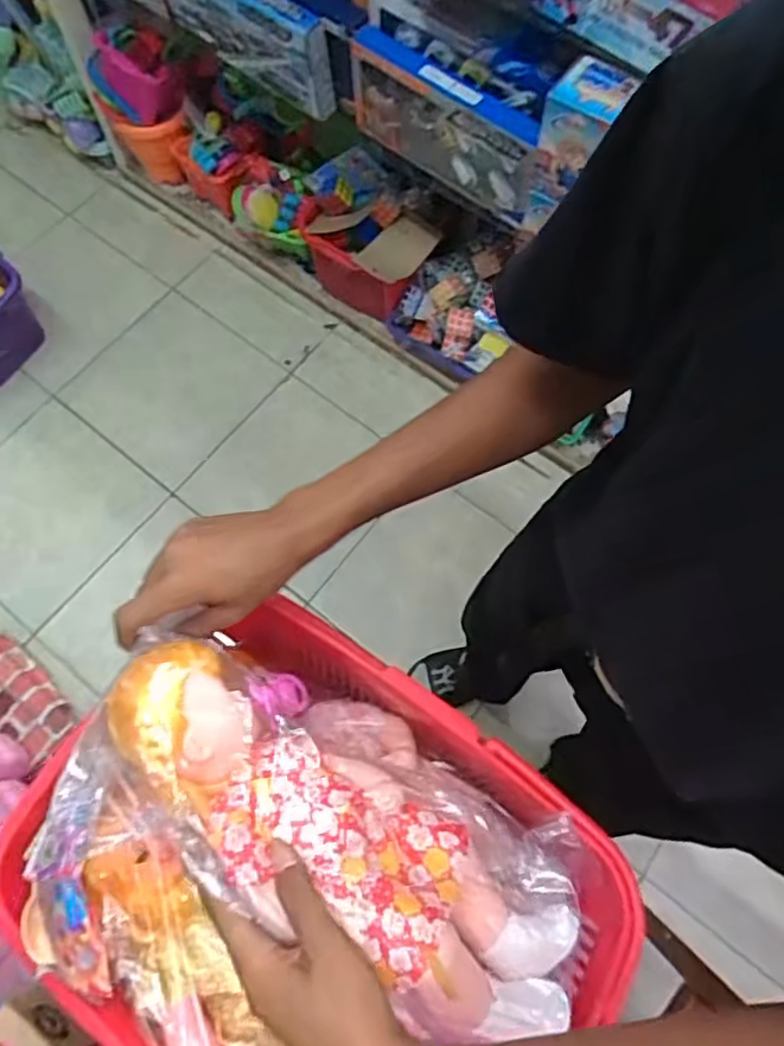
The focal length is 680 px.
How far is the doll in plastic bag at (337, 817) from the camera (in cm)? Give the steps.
Edge pixels: (104, 701), (567, 1004)
Real size ~ 34.6 cm
Apparent size = sqrt((567 - 104)**2 + (1004 - 701)**2) = 553 px
Distance from the camera = focal length * real size / apparent size = 680 * 34.6 / 553 = 42.5 cm
